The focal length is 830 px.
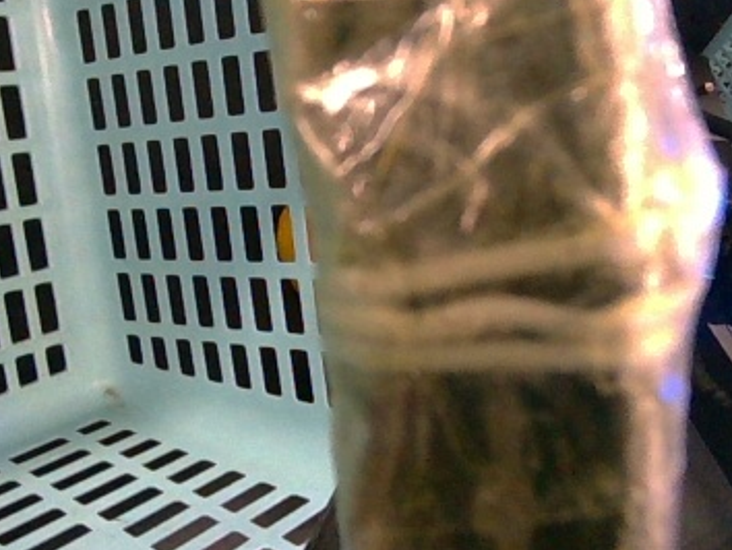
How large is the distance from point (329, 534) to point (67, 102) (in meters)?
0.297

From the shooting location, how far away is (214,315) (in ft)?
1.043

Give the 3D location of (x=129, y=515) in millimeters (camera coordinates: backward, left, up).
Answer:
(-278, 80, -81)

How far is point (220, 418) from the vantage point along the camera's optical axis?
0.322 meters

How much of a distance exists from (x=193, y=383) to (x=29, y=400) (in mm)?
69

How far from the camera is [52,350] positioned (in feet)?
1.135

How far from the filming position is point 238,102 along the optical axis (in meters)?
0.284

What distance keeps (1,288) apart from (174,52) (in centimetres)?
12.1

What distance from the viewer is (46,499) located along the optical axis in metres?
0.289

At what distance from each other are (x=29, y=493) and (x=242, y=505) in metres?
0.078

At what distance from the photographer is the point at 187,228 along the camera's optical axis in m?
0.314

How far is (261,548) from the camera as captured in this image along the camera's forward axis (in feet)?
0.845

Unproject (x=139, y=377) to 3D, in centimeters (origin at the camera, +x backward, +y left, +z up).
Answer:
(-34.8, 9.5, -4.3)

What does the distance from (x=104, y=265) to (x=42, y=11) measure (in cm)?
10.5

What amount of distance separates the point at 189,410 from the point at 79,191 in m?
0.101

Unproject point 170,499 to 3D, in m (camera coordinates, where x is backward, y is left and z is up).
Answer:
(-0.286, 0.067, -0.077)

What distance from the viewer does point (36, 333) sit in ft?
1.119

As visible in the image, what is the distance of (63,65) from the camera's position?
32.8cm
